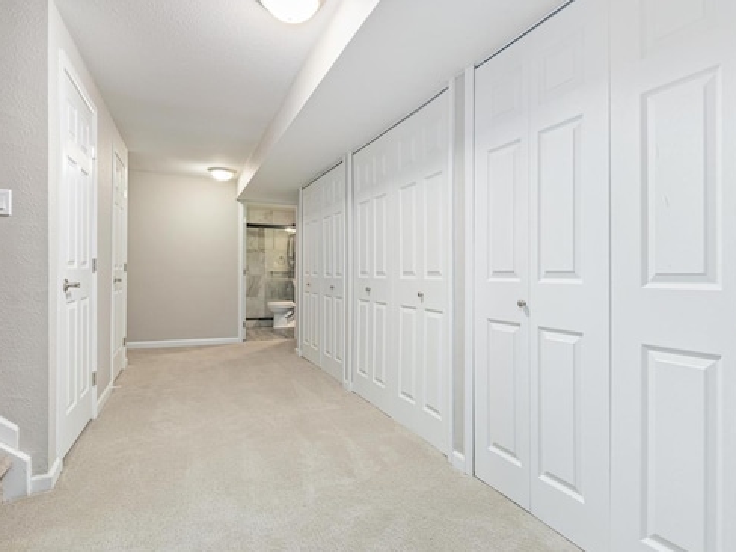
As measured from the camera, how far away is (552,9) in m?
1.70

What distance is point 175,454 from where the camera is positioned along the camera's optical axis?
256 cm

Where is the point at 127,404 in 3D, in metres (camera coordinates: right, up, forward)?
(-1.77, -0.95, 3.50)

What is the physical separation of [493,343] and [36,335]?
206 centimetres

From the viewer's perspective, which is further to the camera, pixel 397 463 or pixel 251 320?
pixel 251 320

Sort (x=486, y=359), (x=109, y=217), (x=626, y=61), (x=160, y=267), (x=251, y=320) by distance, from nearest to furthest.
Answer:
(x=626, y=61) → (x=486, y=359) → (x=109, y=217) → (x=160, y=267) → (x=251, y=320)

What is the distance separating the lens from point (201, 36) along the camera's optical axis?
8.43 ft

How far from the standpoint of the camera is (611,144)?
1.47 m

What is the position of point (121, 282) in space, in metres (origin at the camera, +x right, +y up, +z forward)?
(-2.47, -0.07, 4.76)

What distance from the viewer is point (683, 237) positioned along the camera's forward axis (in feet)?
4.11

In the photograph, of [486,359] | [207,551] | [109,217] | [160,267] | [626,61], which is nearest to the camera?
[626,61]

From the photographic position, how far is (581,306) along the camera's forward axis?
62.9 inches

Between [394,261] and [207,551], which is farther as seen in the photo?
[394,261]

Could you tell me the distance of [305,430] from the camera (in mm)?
2909

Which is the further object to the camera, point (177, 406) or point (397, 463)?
point (177, 406)

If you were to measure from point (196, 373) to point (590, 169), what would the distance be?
13.5 ft

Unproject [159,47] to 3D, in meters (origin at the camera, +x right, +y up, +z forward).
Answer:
(-1.20, 1.32, 2.71)

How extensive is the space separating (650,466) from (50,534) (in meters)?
2.14

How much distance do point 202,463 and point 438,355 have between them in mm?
1373

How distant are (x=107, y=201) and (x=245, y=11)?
209 centimetres

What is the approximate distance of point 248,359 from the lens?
207 inches

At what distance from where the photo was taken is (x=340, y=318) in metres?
4.29

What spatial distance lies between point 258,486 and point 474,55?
7.35 ft
